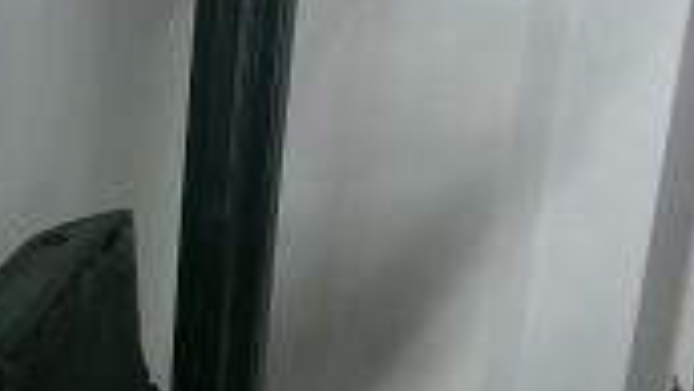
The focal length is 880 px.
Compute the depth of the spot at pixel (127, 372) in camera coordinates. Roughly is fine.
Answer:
Roughly 98 mm.
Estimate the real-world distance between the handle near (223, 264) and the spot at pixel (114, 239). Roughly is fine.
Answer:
Roughly 12 mm.
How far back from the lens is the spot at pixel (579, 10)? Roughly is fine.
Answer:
Roughly 144 mm.
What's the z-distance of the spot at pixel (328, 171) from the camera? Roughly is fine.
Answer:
Roughly 144 mm.
